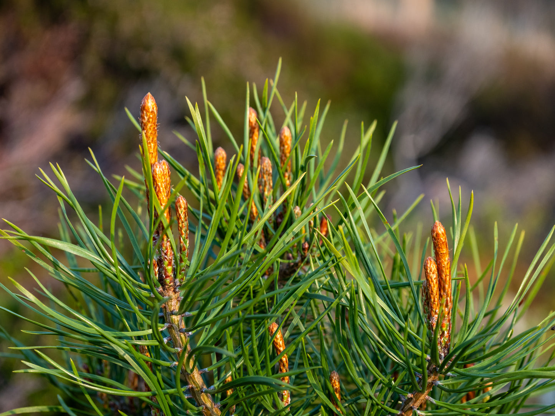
Relative to the camera, the elongated bud tip at column 431, row 294 sits at a depth of 6.2 inches.
From the lens, the surface at column 168, row 272 is about 6.3 inches away.
Relative to the camera, the surface at column 440, row 245 sits at a depth of 6.1 inches.
The surface at column 168, row 272 and the elongated bud tip at column 431, row 294 are 3.0 inches apart.
The depth of the surface at column 242, row 284 is 6.4 inches.
The distance separating the surface at column 242, row 284 and the surface at column 440, row 245 is roughly 2.3 inches.
